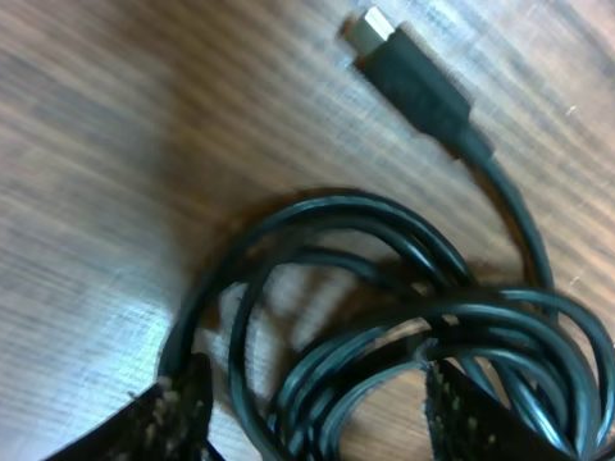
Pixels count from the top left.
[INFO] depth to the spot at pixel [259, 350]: 111mm.
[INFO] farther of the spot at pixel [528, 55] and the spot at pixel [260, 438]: The spot at pixel [260, 438].
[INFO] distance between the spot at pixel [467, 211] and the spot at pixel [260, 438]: 80mm.
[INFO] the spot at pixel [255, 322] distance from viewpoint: 108mm.
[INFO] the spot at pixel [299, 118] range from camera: 91mm.
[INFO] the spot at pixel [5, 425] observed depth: 111mm.
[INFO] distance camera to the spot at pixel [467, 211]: 103mm.
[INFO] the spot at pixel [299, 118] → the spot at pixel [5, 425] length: 109mm.
